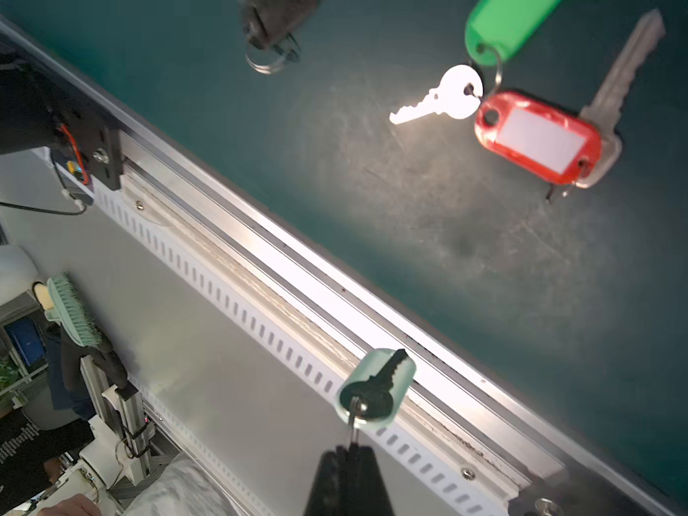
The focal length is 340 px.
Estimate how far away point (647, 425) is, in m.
0.166
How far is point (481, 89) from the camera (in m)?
0.141
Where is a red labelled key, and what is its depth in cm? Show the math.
Location: (540, 138)
Opposite edges: (479, 107), (593, 165)
Size in pixels = √((593 − 479)² + (165 − 107)²) = 128 px
Real size ≈ 5.0 cm
Depth = focal length × real size / size in pixels = 340 × 5.0 / 128 = 13.3 cm
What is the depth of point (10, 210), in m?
0.516
